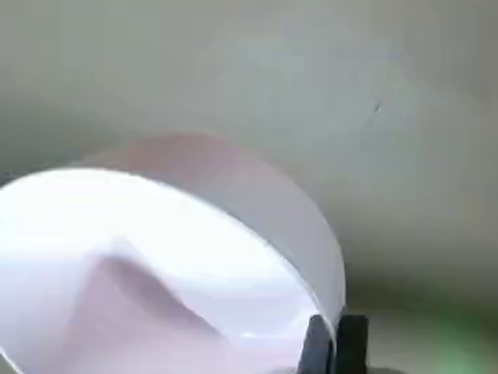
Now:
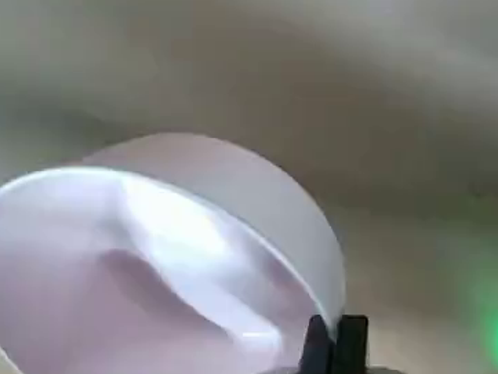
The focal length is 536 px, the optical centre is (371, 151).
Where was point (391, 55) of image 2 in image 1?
[339, 175]
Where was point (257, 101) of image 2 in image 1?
hidden
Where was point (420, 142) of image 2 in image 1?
[368, 245]
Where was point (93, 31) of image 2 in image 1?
[62, 152]
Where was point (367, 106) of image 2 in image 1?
hidden
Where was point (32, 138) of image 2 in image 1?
out of view
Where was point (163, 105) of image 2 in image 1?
hidden
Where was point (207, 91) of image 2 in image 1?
hidden
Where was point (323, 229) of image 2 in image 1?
moved
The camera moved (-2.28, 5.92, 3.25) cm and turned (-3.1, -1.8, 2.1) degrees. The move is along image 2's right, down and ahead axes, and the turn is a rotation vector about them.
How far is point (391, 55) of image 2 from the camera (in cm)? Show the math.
In image 1: (339, 175)
Lens distortion: small
Without the rotation = (339, 175) rotated by (3.1, 1.8, -2.1) degrees = (356, 147)
Shift in y = 147 - 55 = 92 px
Pixels from centre = 147 - 151 = -4 px
Depth = (focal length · move down - pixels from centre · move ahead) / shift = (536 · 5.92 - (-4) · 3.25) / 92 = (3173.12 - (-13)) / 92 = 3186.12 / 92 = 34.6 cm
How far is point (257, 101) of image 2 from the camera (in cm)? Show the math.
In image 1: hidden, so can't triangulate
Depth ≈ 35.8 cm
